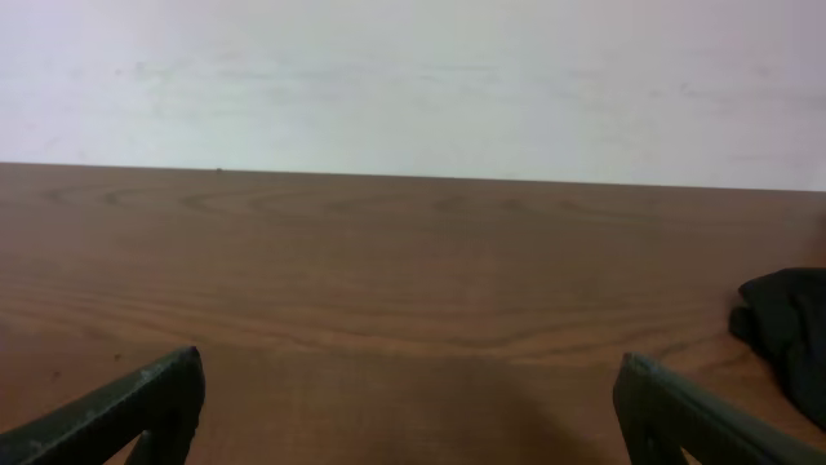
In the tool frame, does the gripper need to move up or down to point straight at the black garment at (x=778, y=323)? down
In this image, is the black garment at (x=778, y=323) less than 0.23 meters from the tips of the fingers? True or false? false
